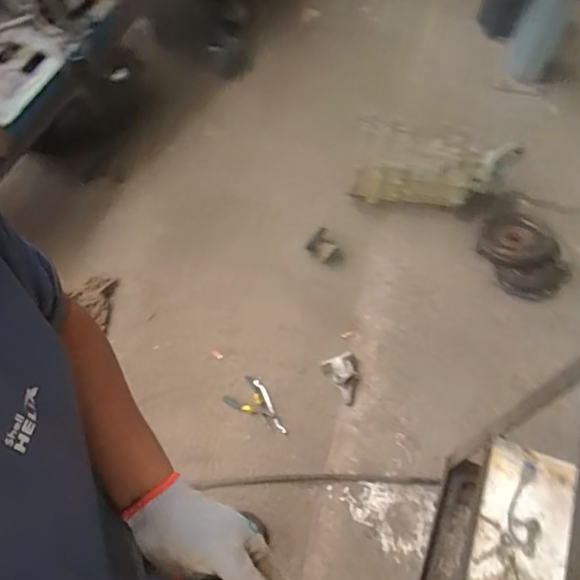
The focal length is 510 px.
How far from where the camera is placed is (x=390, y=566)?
127.8cm

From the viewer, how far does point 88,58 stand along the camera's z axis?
184.0 centimetres

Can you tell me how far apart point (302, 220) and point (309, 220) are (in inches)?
1.32

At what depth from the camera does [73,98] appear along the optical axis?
193.3cm

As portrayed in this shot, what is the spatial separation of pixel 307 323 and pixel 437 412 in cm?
49.5

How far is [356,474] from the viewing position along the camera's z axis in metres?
1.400

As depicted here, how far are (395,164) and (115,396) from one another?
5.058 feet

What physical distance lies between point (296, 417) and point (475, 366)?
1.876 ft

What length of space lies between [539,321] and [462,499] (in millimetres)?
610

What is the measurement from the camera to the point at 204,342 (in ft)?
5.534

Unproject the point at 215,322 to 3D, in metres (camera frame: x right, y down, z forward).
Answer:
(-0.257, 0.114, 1.742)

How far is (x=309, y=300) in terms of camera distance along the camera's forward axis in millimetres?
1771

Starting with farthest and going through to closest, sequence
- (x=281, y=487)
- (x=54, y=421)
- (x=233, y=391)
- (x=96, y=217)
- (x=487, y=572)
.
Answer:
(x=96, y=217)
(x=233, y=391)
(x=281, y=487)
(x=487, y=572)
(x=54, y=421)

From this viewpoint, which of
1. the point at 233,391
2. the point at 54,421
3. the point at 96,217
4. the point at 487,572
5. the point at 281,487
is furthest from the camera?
the point at 96,217

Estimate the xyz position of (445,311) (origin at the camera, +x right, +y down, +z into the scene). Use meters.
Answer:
(0.500, 0.071, 1.653)

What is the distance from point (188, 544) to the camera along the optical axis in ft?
1.363

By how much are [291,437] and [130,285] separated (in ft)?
2.559

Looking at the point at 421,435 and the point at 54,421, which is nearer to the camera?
the point at 54,421

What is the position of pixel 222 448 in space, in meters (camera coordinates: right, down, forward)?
(-0.201, 0.472, 1.492)

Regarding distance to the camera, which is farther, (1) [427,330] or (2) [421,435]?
(1) [427,330]

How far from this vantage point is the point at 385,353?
161.1cm

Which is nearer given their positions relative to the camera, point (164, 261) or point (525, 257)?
point (525, 257)

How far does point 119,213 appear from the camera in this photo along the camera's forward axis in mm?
1960
